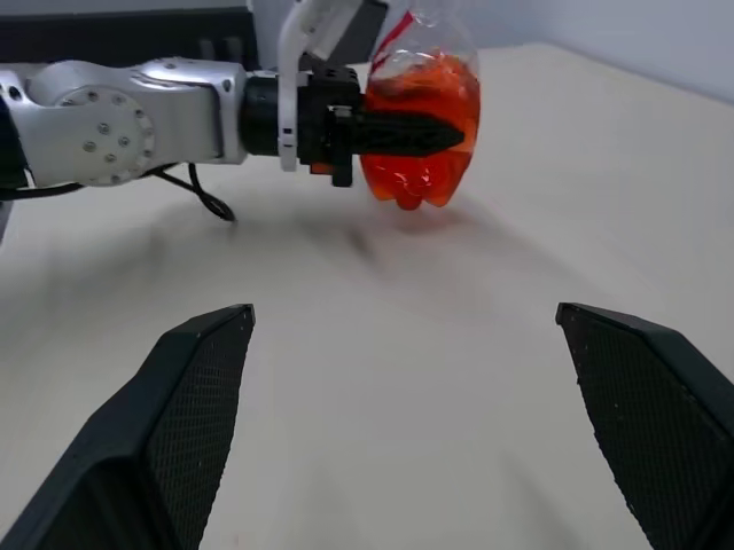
**At what distance from the camera does the point at (x=268, y=262) appear? Reply in plain English.**
Looks like 320mm.

**Distance, the point at (x=321, y=126) to the point at (x=579, y=331)? Reply in plain English.**
Close to 228mm.

**Give me the depth of the point at (x=321, y=126). Reply in plain English.**
Looks like 285mm.

**Say how far the point at (x=640, y=489) is from the point at (x=690, y=92). Reply in plain English.**
Around 728mm, point to point.

